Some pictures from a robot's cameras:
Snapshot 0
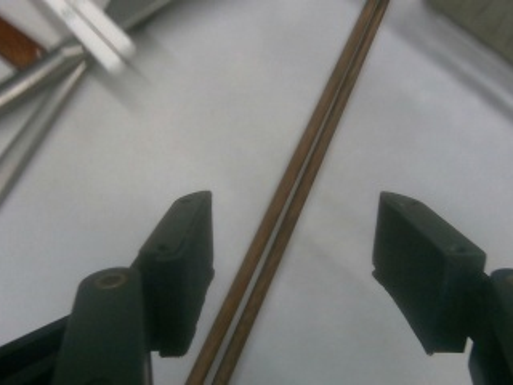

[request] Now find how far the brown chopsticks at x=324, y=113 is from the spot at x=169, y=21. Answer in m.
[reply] approx. 0.087 meters
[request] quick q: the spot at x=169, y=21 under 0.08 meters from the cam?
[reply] no
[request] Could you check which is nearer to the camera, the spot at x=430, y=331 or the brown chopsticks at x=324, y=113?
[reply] the spot at x=430, y=331
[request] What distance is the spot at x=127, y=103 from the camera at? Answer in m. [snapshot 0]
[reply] approx. 0.163 meters
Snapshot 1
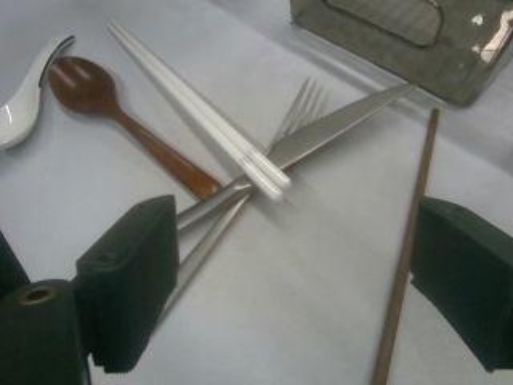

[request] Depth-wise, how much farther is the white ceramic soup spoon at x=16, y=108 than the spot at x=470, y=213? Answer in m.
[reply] approx. 0.188 meters
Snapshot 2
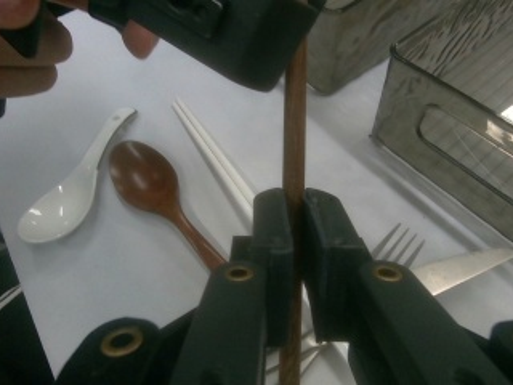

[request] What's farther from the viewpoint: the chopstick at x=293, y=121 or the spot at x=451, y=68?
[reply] the spot at x=451, y=68
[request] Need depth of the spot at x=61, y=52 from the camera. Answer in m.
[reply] approx. 0.152 meters
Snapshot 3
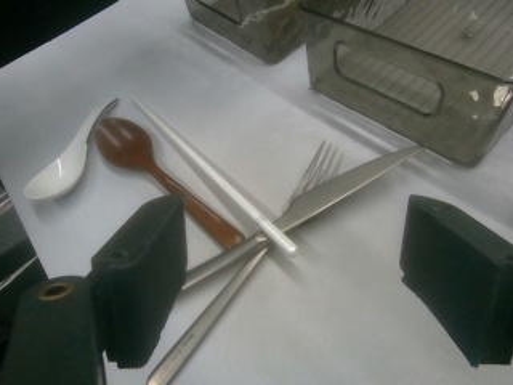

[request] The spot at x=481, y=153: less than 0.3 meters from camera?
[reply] yes
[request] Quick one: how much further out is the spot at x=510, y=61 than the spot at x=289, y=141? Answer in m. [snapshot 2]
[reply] approx. 0.192 meters
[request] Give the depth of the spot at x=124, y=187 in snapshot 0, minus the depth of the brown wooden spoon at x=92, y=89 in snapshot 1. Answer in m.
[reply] -0.097 meters
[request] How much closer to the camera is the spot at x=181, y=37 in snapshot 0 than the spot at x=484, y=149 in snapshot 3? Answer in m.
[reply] 0.056 meters
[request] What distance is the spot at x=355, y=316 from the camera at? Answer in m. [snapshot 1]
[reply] approx. 0.178 meters
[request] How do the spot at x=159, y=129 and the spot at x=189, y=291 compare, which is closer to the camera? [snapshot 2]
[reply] the spot at x=189, y=291
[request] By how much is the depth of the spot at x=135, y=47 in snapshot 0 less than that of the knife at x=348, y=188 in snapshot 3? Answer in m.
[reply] 0.060 meters
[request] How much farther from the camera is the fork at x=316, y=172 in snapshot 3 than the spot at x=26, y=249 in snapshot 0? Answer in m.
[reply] 0.105 meters
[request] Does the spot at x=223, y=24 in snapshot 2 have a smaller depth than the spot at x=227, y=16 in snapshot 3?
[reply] yes
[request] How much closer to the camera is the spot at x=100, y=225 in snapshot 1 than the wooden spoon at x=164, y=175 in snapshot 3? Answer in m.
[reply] 0.055 meters
